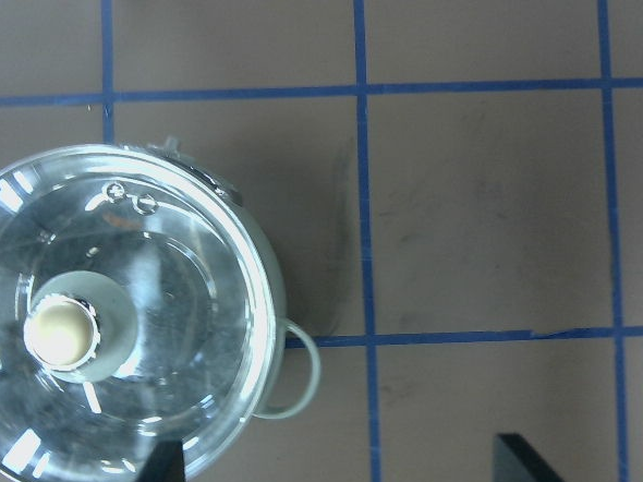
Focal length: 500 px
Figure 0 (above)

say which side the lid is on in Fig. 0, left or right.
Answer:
left
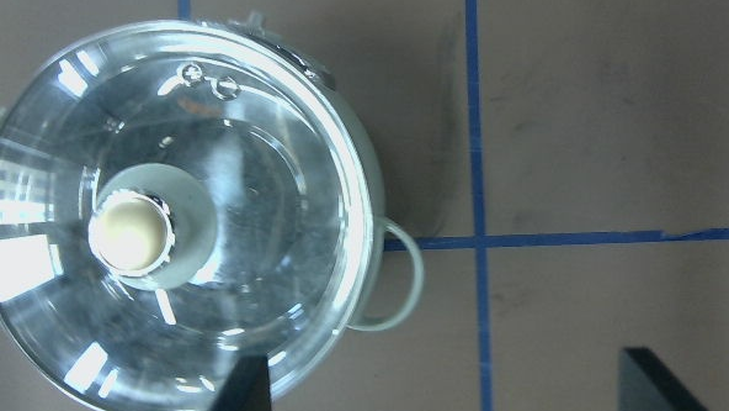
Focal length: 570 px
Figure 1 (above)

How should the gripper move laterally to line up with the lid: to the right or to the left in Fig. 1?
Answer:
left
